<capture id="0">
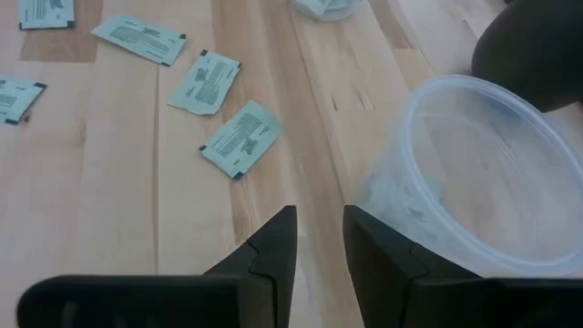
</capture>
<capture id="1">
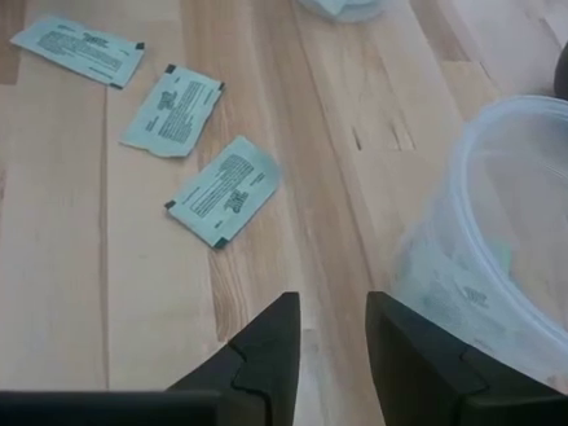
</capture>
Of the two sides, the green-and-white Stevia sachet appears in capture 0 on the left.
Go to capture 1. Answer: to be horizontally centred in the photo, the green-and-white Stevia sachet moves right.
